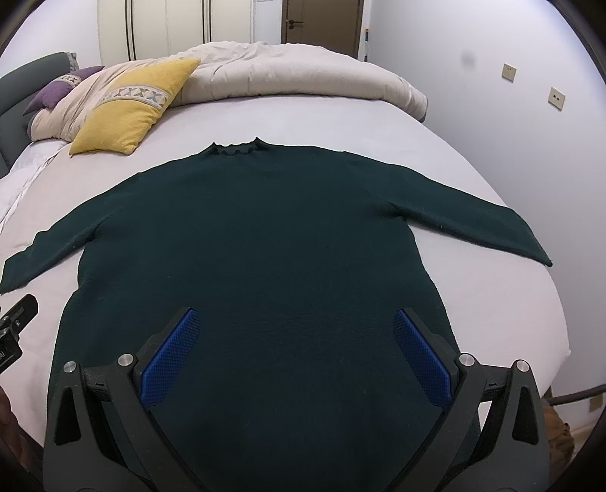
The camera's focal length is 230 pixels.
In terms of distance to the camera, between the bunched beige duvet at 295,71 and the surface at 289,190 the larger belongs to the bunched beige duvet at 295,71.
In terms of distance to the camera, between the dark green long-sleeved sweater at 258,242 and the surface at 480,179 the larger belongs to the surface at 480,179.
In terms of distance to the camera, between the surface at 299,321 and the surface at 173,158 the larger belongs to the surface at 173,158.
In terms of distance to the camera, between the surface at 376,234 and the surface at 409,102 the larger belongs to the surface at 409,102.
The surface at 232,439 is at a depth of 16.6 cm.
